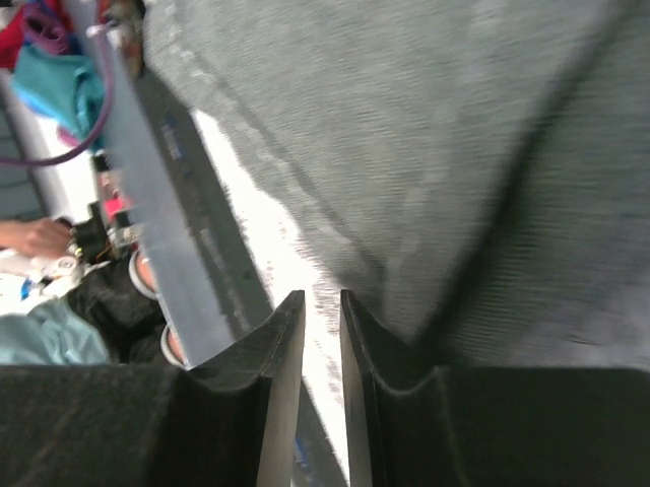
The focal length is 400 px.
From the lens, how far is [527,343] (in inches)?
4.32

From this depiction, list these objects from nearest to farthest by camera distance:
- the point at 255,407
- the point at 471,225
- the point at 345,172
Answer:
the point at 255,407 < the point at 471,225 < the point at 345,172

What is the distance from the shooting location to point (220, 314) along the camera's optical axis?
376 millimetres

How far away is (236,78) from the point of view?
0.589ft

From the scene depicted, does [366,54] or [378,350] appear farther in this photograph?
[366,54]

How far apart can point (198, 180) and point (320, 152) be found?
17.7 cm

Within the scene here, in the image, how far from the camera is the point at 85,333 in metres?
0.96

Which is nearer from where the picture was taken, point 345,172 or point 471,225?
point 471,225

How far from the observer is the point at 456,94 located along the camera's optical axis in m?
0.09

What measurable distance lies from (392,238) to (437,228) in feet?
0.07

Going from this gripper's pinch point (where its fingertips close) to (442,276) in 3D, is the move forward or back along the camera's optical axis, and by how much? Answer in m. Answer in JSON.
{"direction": "back", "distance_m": 0.025}

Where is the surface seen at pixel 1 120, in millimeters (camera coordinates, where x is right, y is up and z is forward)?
(-1569, 619, 1912)

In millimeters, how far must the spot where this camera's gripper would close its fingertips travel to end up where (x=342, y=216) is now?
33

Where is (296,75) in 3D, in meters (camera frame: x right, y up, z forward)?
(-0.010, 0.062, 0.142)

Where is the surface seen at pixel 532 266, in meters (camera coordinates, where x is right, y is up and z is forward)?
(0.052, -0.005, 0.100)

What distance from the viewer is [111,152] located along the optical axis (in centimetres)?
63.2

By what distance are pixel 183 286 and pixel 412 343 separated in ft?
1.33

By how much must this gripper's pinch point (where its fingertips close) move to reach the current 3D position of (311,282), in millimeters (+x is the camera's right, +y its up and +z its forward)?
(-6, 2, 50)

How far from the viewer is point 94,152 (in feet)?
2.25

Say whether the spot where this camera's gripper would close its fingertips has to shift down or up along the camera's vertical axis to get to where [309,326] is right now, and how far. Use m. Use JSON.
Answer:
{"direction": "down", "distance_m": 0.024}

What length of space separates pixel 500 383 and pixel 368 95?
10.0 centimetres

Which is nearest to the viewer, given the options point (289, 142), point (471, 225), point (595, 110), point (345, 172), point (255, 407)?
point (255, 407)

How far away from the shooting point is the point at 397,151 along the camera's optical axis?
0.11 metres

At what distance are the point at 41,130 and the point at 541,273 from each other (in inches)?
96.78

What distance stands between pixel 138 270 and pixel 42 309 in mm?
386

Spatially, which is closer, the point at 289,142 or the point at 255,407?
the point at 255,407

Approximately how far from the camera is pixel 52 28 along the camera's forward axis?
508 millimetres
